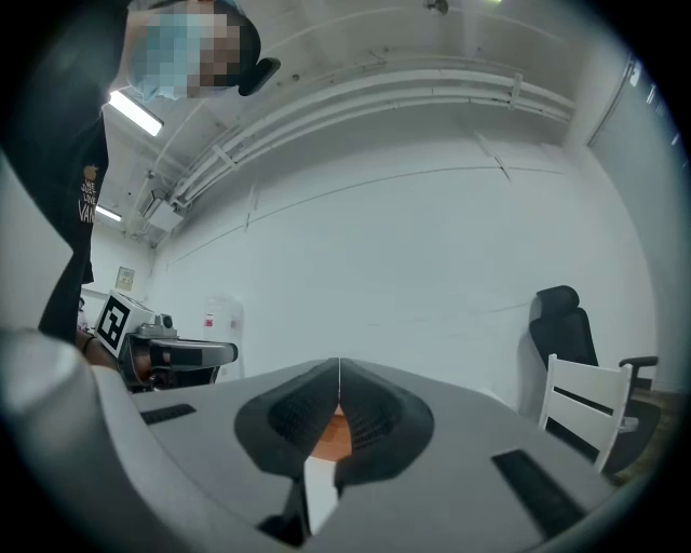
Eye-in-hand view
From where the camera stands, is pixel x=319, y=279 or pixel x=222, y=270 closer?
Pixel x=319, y=279
Could you estimate how far pixel x=207, y=365 is from the camera?
142 mm
between pixel x=238, y=287 and pixel x=410, y=152 which is further from camera
Pixel x=238, y=287
Along the viewing direction, how far away is pixel x=275, y=347?
1060 mm
how far pixel x=243, y=373 from pixel x=222, y=270
1042 mm
What is the depth value of pixel x=243, y=373?
1099 mm
